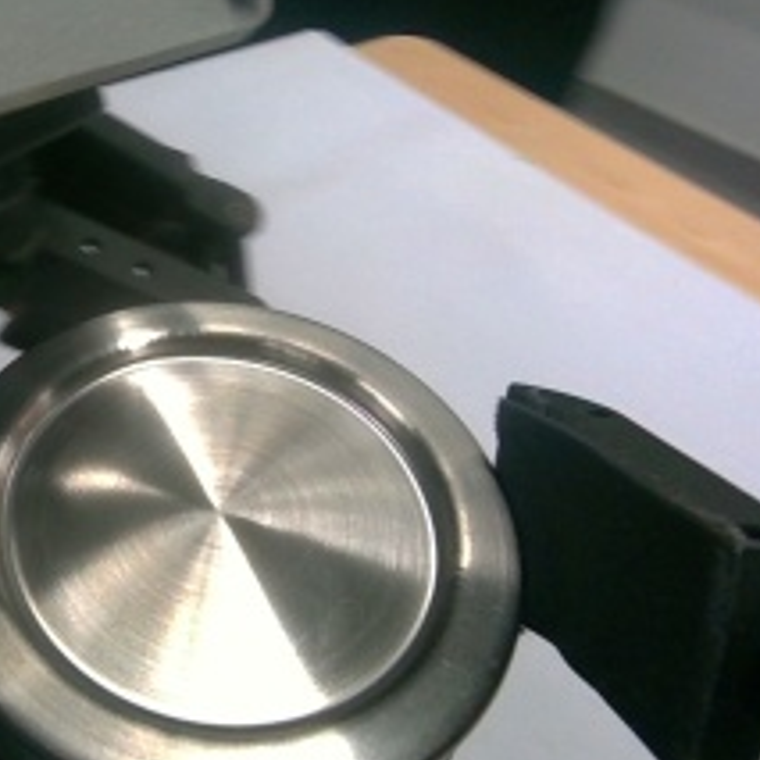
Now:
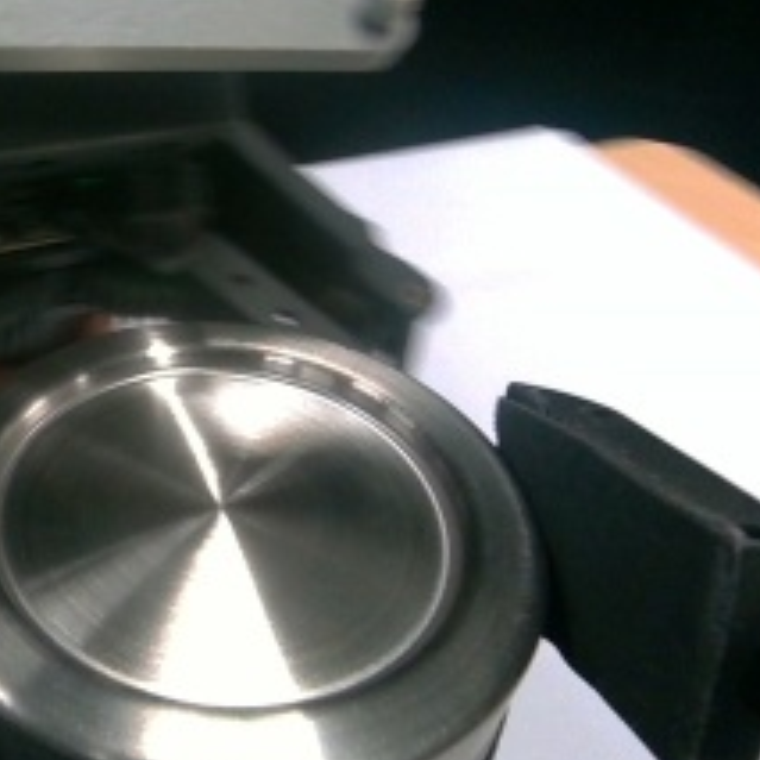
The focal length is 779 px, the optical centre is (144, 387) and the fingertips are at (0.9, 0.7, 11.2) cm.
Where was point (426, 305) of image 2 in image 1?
[252, 221]
